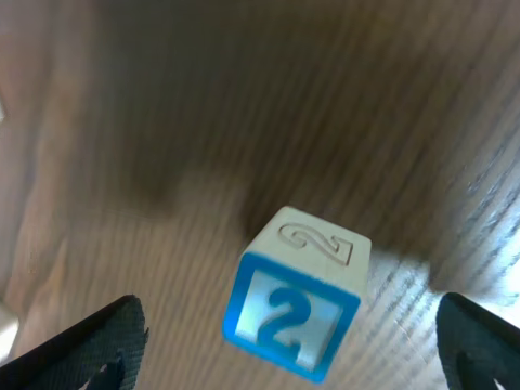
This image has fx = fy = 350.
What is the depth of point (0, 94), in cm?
13.0
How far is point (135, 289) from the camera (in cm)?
14.0
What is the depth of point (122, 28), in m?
0.106
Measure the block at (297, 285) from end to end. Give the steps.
True span: about 3.9 cm
Edges: (265, 358), (326, 222)
Apparent span = sqrt((326 - 265)^2 + (358 - 222)^2) = 149 px
